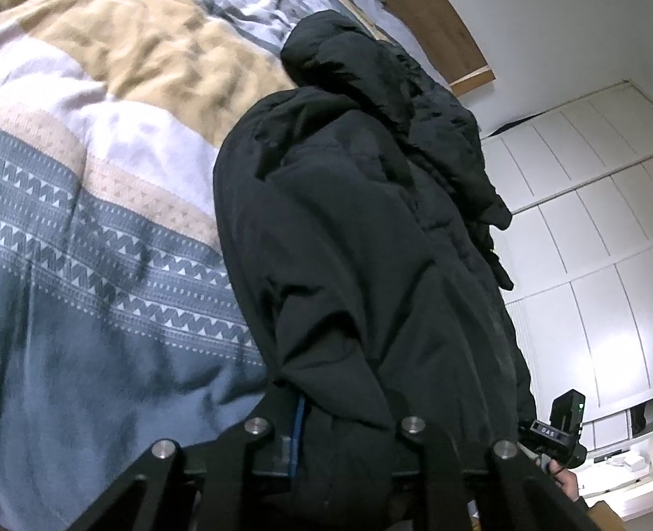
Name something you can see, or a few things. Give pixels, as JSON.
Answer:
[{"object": "bed", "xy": [65, 210]}]

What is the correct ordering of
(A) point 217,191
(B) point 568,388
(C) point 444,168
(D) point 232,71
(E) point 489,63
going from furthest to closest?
(E) point 489,63
(B) point 568,388
(C) point 444,168
(D) point 232,71
(A) point 217,191

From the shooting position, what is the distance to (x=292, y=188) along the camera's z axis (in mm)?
142

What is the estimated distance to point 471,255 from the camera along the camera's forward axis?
0.246 metres

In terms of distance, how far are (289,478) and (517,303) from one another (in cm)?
179.3

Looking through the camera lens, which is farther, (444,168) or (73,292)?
(444,168)

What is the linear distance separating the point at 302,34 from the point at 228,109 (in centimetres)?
17.1

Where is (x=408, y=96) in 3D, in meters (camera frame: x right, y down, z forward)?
(0.091, -0.196, 0.309)

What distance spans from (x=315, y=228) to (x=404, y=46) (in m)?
1.683

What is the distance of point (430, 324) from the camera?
0.427ft

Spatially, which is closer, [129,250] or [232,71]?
[129,250]

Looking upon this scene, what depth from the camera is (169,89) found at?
15.8 cm

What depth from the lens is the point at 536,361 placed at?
127.7cm

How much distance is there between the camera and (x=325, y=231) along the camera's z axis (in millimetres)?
137

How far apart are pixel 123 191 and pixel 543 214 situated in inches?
81.01

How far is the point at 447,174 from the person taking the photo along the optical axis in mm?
303

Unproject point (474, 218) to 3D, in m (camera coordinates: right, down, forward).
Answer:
(0.183, -0.061, 0.352)

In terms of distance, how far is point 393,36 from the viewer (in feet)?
4.082
